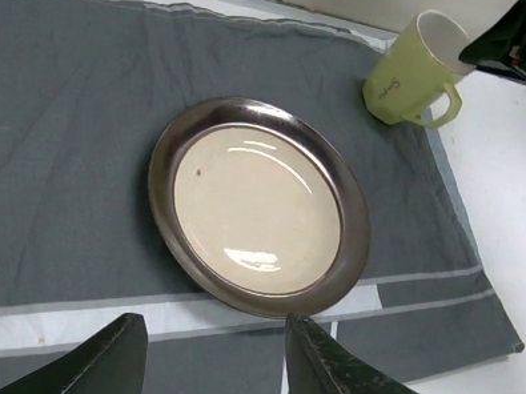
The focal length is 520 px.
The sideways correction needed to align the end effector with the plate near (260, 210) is 3.3 centimetres right.
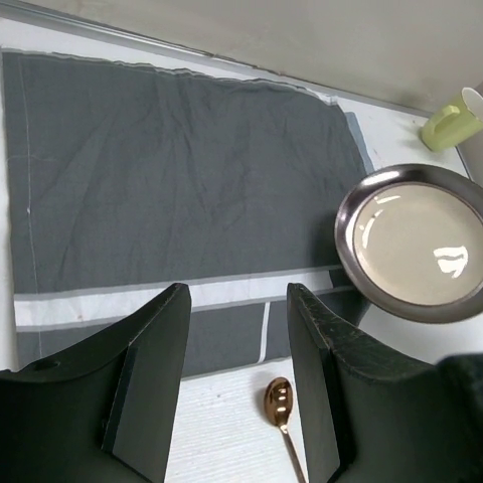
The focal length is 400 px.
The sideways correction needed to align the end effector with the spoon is 3.6 centimetres right.
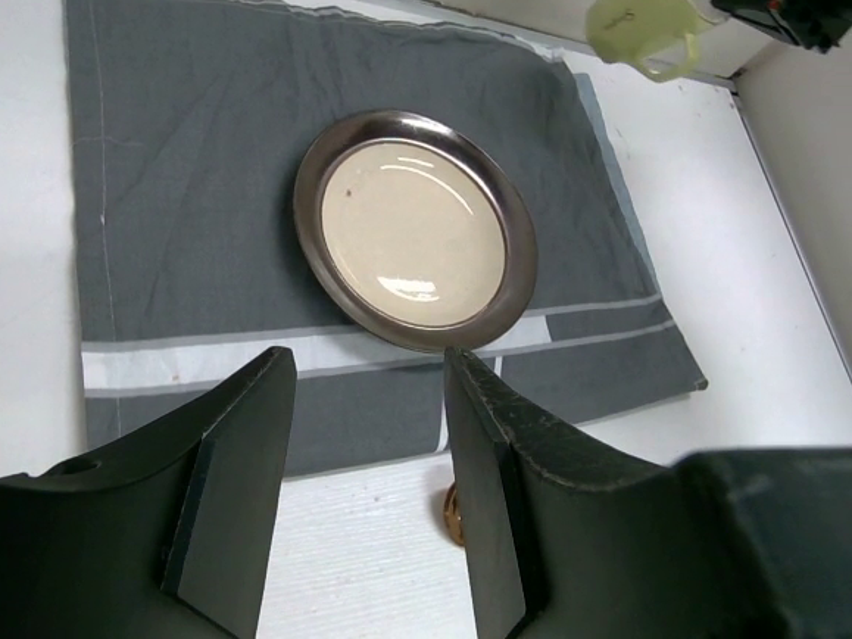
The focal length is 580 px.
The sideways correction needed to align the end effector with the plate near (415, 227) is 3.0 centimetres right.
